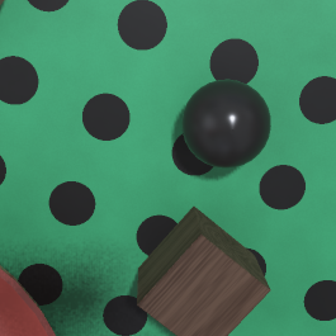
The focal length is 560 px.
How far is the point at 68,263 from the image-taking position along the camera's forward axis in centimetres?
28.7

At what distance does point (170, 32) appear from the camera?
261 millimetres

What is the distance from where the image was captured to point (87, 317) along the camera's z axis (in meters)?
0.295

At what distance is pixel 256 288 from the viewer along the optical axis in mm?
249

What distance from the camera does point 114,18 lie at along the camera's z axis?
0.849 feet
